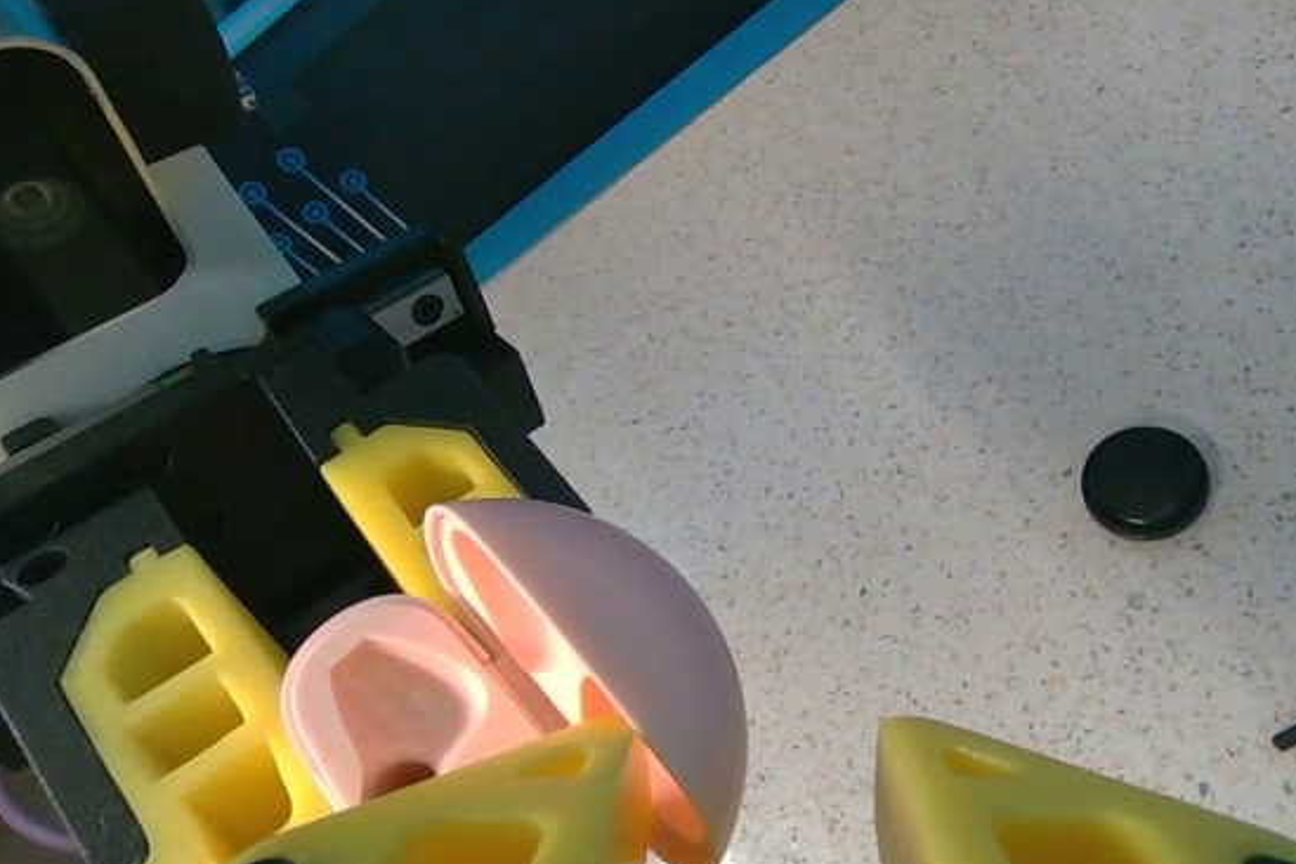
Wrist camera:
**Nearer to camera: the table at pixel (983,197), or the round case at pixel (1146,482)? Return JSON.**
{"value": "round case"}

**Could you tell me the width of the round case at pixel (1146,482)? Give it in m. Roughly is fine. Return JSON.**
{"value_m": 0.05}

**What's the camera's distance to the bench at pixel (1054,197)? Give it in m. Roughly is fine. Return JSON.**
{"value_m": 0.49}

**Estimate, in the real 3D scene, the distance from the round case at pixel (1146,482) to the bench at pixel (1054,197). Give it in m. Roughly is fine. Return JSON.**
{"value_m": 0.18}

